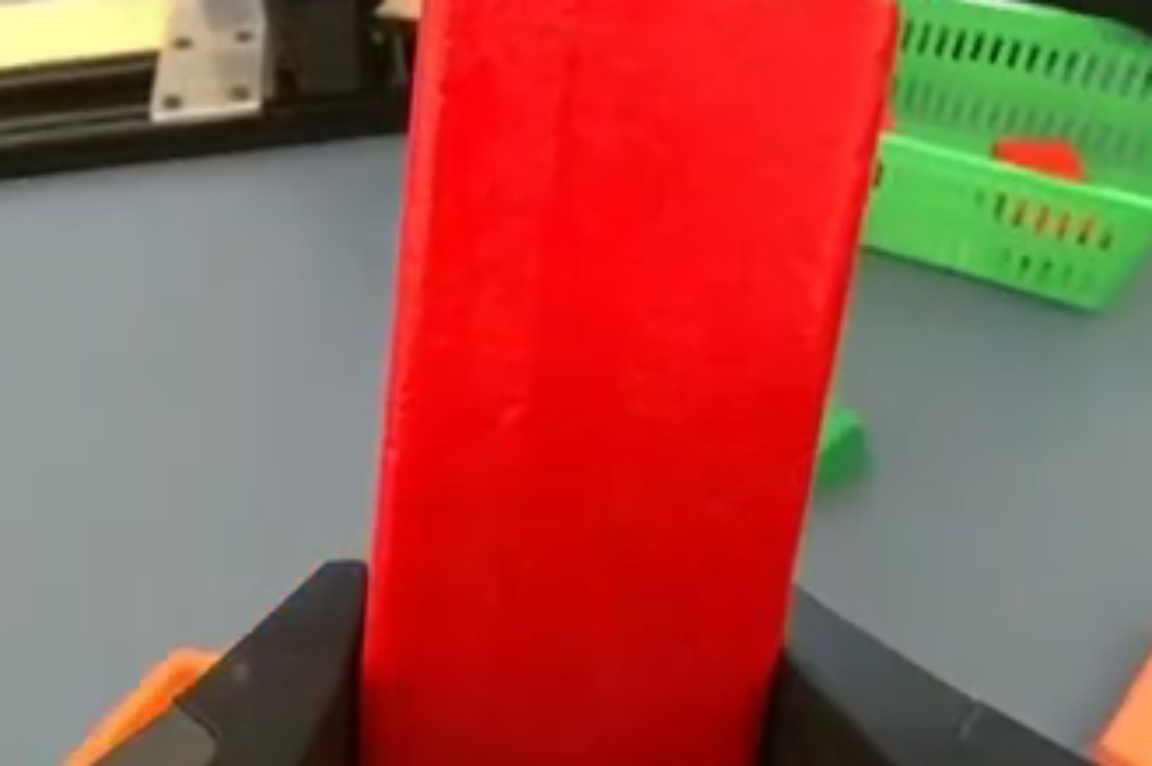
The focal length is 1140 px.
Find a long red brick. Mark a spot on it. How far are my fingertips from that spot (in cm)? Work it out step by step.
Where the fingertips would meet: at (534, 631), depth ≈ 11.0 cm
Long red brick: at (625, 320), depth ≈ 7.7 cm
Ahead = object depth - fingertip depth = 7.7 - 11.0 = -3.3 cm
Right of the fingertips ≈ 0.3 cm
Down from the fingertips ≈ -2.7 cm
Total distance = √(ahead² + right² + down²) = √((-3.3)² + 0.3² + (-2.7)²) = 4.3 cm
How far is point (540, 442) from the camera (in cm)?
8.0
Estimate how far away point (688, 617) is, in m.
0.082
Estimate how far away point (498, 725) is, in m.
0.085
